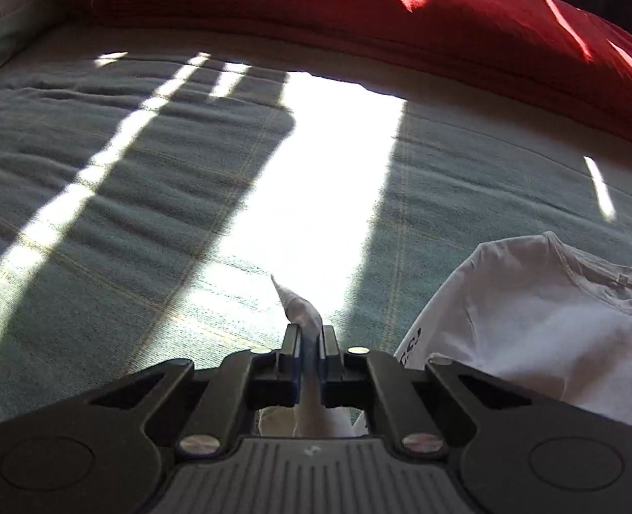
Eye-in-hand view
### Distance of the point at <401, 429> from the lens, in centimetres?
6.4 cm

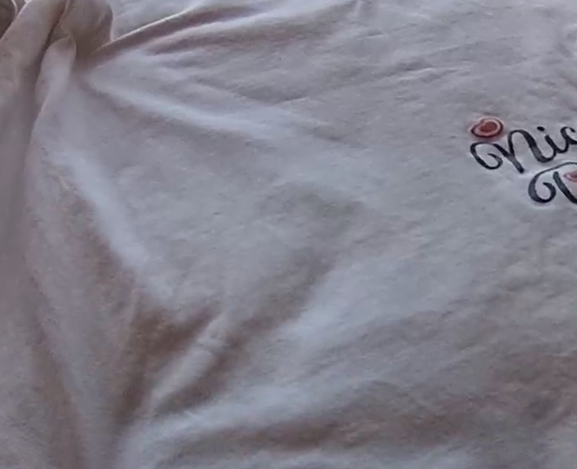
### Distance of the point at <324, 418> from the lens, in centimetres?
15.7 cm

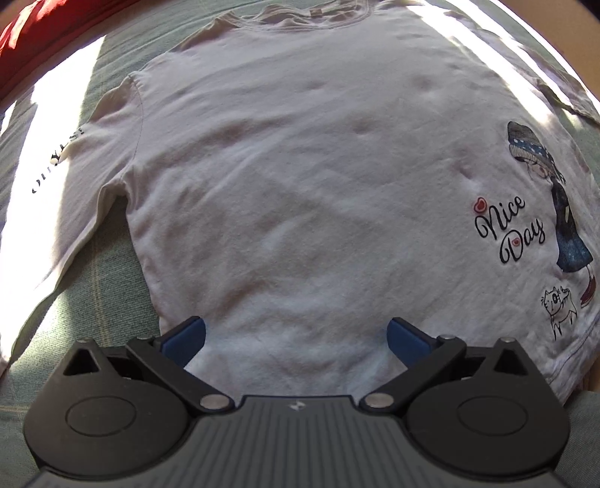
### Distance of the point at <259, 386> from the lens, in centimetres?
14.4 cm

